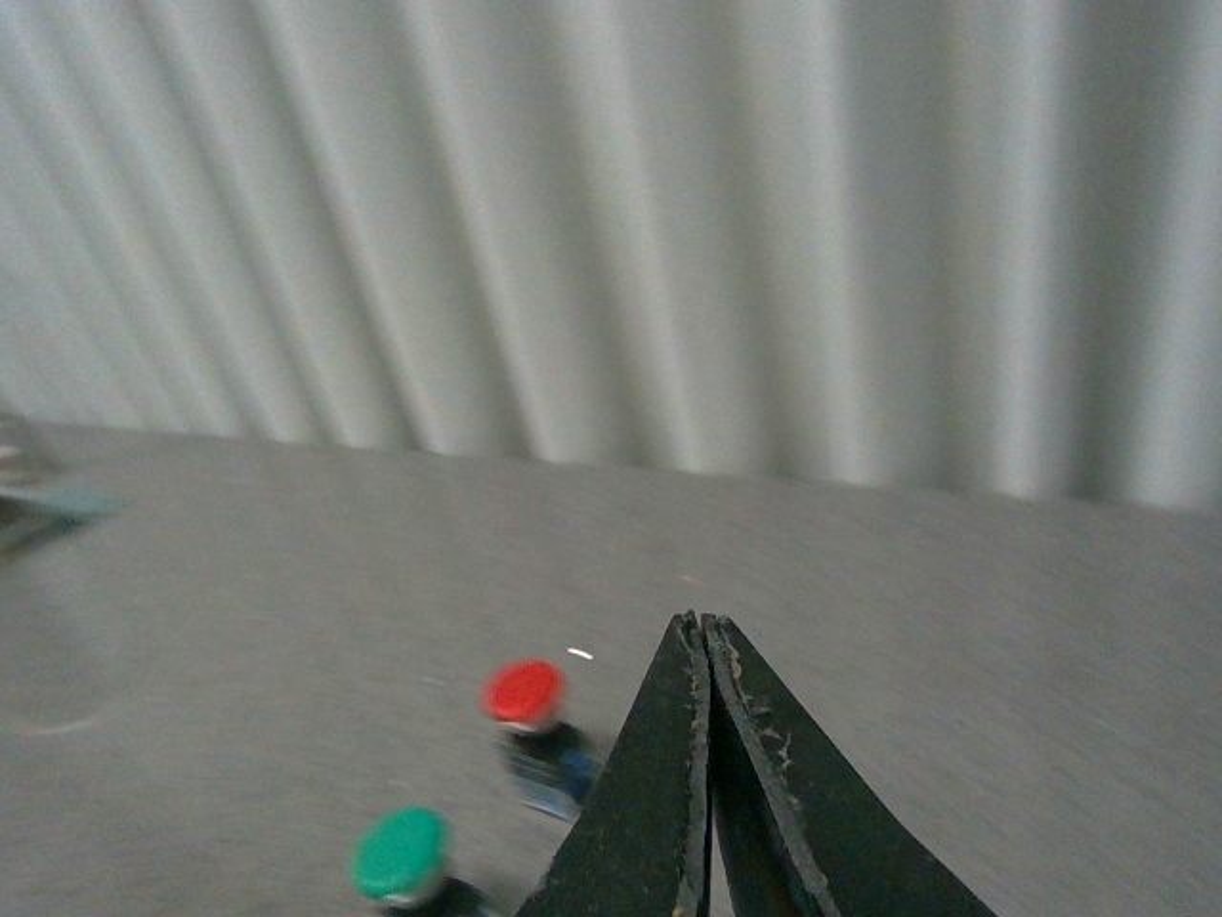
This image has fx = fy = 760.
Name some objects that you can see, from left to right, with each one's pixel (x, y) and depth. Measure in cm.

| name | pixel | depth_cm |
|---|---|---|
| bottle with green cap | [400, 862] | 27.4 |
| bottle with red cap | [550, 763] | 36.0 |
| white curtain | [925, 243] | 50.7 |

